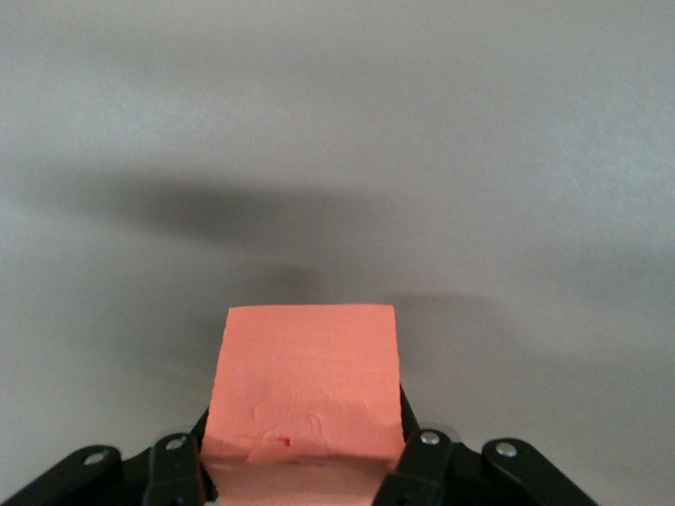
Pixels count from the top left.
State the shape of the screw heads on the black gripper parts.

Round

Please give distance of point x=351, y=296 from the orange block at x=307, y=386.

12.2 cm.

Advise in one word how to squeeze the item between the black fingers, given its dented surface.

Gently

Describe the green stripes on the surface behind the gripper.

No stripes; it's plain grey.

